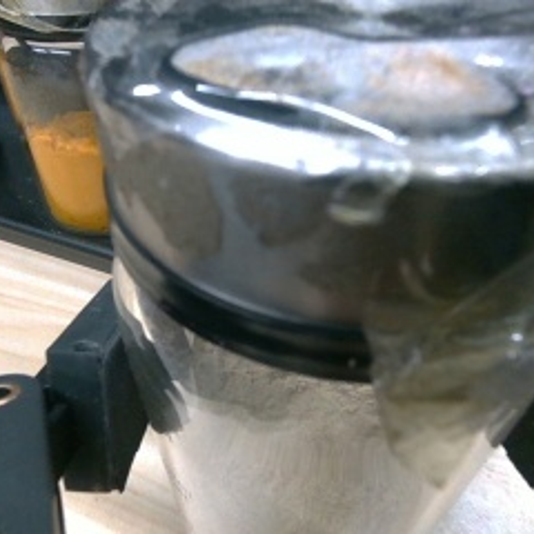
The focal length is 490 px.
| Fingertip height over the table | 2.9 inches |
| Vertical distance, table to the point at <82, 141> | 2.2 inches |
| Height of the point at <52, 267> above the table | 0.0 inches |
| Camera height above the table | 6.2 inches |
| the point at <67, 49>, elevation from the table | 3.6 inches |
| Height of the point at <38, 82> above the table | 3.1 inches |
